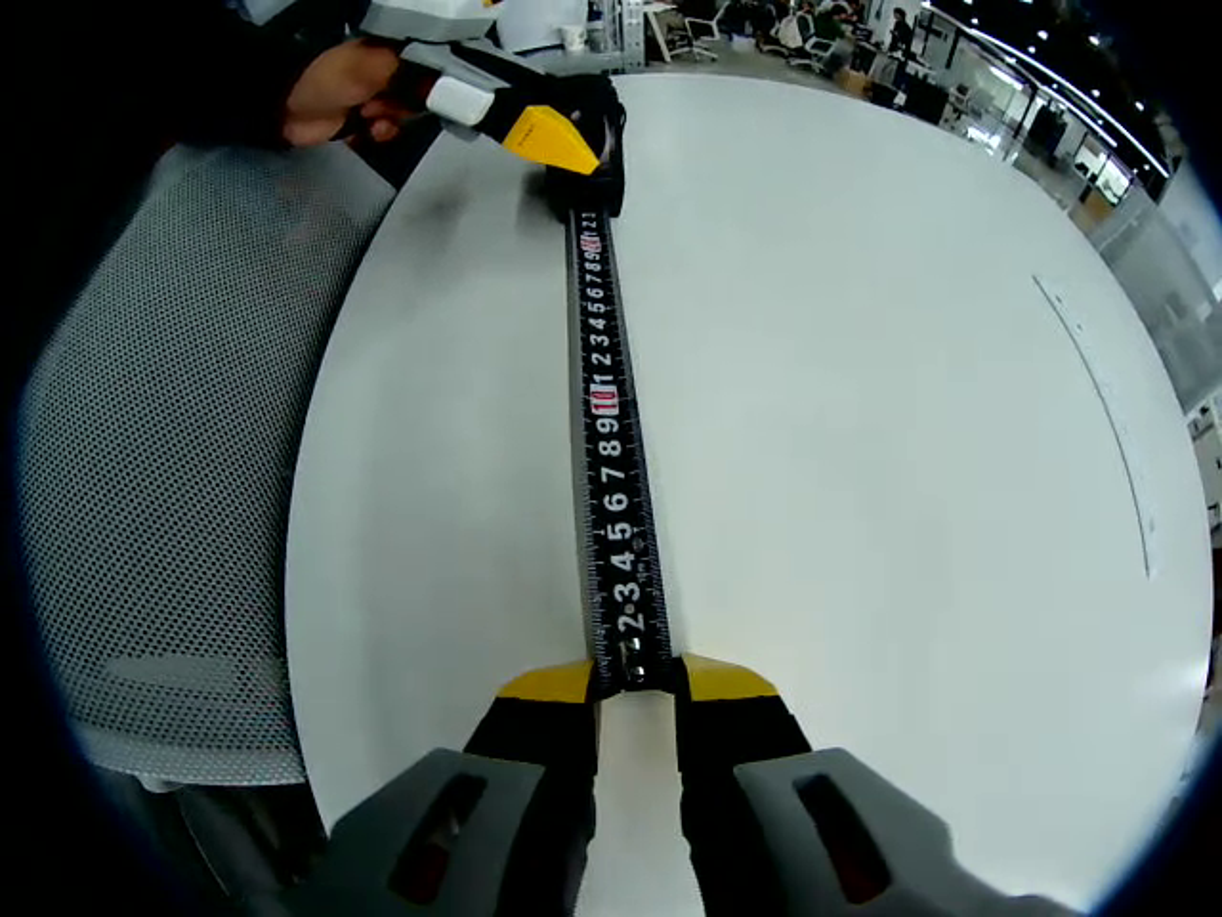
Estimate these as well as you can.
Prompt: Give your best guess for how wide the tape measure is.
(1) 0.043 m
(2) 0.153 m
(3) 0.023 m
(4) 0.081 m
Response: 3

